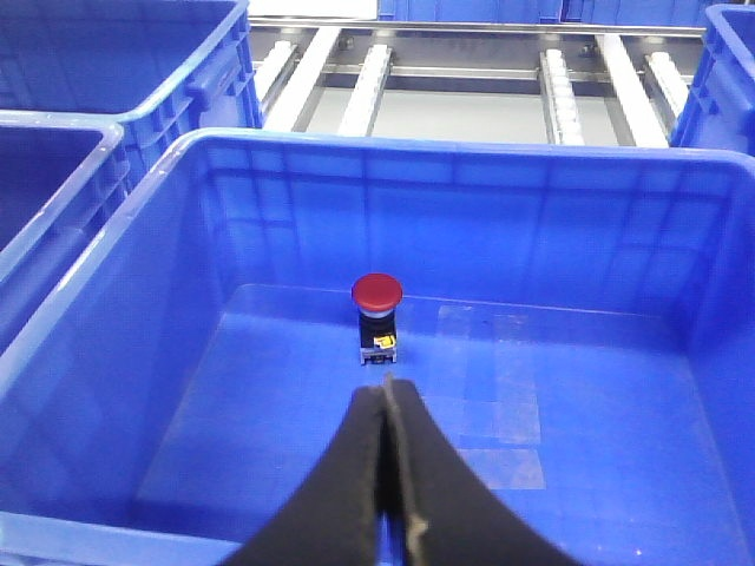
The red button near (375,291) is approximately 3.8cm in width.
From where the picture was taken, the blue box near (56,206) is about 38.8cm away.
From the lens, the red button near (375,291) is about 44.2cm away.
